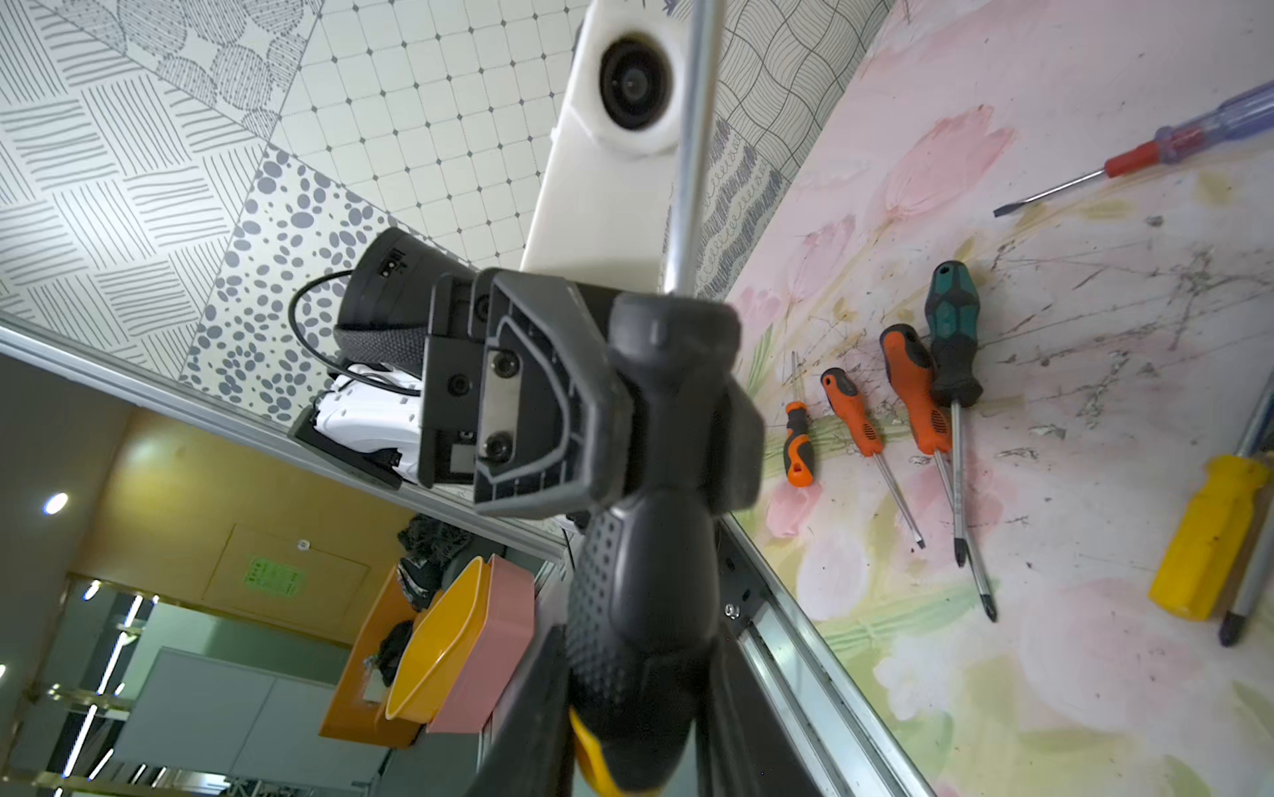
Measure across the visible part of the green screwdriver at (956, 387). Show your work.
Real size ≈ 20.0 cm
Edge pixels: (949, 260), (966, 557)
Size in the image = √((966 - 949)² + (557 - 260)²) = 297 px
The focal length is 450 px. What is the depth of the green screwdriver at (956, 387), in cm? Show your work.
Distance from the camera = focal length × real size / size in the image = 450 × 20.0 / 297 = 30.3 cm
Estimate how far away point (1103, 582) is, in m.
0.220
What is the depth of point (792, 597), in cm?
36.7
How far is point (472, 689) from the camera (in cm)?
71.0
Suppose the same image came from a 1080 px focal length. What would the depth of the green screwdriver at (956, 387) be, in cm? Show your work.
Distance from the camera = focal length × real size / size in the image = 1080 × 20.0 / 297 = 72.7 cm
